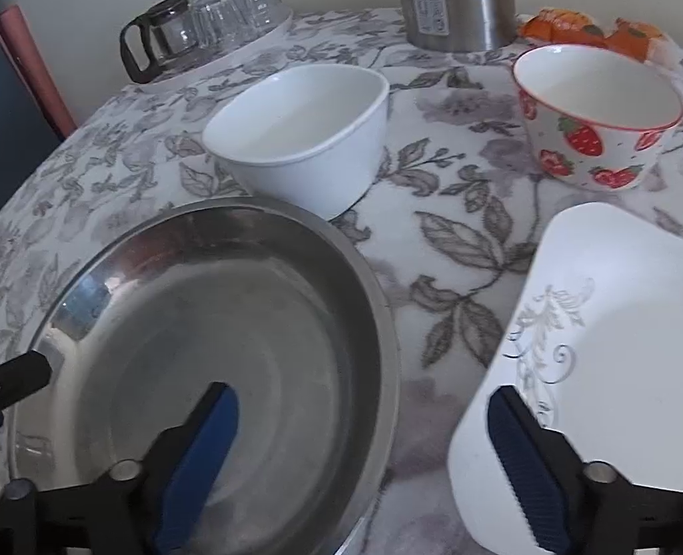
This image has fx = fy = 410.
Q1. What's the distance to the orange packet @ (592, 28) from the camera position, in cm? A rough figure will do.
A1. The depth is 29 cm.

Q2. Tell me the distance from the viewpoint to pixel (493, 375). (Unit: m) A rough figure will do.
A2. 0.15 m.

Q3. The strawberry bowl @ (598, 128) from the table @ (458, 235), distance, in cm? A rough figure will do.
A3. roughly 10 cm

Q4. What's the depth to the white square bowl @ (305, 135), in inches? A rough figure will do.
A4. It's roughly 12 in from the lens.

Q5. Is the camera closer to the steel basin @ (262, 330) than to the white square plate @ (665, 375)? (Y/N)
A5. N

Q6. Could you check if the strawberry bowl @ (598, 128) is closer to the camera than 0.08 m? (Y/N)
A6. N

